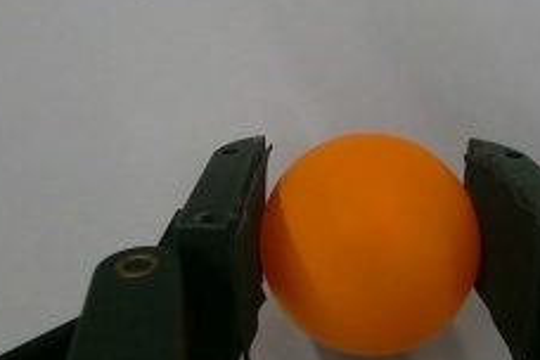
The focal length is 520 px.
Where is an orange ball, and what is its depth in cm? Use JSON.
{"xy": [368, 235], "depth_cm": 7.8}
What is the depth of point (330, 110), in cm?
14.2
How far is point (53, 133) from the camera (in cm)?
14.2
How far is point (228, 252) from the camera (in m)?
0.07
